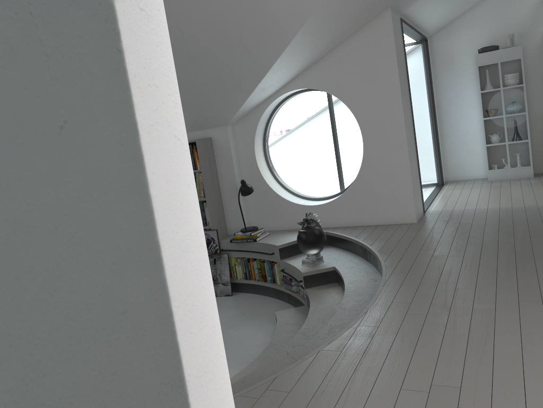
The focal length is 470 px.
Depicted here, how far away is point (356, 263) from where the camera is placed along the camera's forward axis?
16.0ft

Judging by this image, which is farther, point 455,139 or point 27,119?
point 455,139

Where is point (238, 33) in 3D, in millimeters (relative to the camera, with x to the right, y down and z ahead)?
(-319, -1507, 4530)

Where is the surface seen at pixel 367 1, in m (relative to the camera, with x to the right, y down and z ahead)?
(0.95, -1.86, 4.64)

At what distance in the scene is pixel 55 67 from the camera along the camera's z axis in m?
0.79

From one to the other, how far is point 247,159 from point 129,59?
17.6ft

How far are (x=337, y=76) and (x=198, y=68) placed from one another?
1.64 m

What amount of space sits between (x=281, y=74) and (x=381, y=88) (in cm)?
116

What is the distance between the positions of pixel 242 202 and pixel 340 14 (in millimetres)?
2820

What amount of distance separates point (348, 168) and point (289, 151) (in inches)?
673

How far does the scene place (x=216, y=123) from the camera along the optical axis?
6186mm

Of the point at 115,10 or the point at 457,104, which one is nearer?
the point at 115,10

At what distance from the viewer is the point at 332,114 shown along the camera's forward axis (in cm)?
2339

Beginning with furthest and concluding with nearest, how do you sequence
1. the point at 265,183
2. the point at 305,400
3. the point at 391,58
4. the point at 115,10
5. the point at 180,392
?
the point at 265,183
the point at 391,58
the point at 305,400
the point at 180,392
the point at 115,10

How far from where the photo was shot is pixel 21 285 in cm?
70

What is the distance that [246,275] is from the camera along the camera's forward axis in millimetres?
6072

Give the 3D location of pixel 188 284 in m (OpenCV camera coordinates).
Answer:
(-0.19, 0.21, 1.05)

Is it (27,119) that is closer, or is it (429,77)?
(27,119)

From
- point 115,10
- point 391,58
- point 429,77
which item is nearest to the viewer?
point 115,10

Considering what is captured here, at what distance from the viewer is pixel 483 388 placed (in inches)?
83.9

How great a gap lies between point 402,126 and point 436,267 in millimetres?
2035

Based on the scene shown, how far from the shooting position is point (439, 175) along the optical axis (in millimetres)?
7722

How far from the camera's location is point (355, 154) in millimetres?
42405
